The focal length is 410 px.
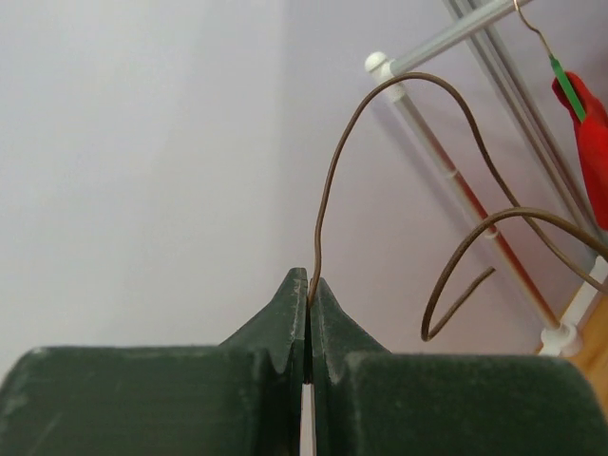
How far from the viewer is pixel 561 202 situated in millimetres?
706

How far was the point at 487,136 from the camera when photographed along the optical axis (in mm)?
641

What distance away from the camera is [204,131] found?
18.96 inches

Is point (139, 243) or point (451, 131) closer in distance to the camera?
point (139, 243)

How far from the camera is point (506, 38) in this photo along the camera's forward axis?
60.9cm

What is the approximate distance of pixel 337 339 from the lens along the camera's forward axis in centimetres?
8.7

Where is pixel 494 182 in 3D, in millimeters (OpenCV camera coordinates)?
(304, -72, 648)

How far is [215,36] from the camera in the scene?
19.14 inches

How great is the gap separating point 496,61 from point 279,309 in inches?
26.18

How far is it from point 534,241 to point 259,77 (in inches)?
20.45

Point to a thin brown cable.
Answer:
(339,151)

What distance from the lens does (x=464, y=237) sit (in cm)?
63.6

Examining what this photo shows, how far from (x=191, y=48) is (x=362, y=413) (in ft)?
1.687

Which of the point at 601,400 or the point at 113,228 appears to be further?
the point at 601,400

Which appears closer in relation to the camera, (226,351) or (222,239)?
(226,351)

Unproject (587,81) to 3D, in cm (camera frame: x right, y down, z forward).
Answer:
(38.7, -20.0, 54.8)

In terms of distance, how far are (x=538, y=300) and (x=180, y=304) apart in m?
0.541

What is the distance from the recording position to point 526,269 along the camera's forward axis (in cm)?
67.3
